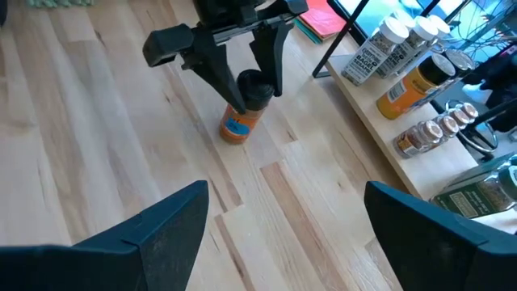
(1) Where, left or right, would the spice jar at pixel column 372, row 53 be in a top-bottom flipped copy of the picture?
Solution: right
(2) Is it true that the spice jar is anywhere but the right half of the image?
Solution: no
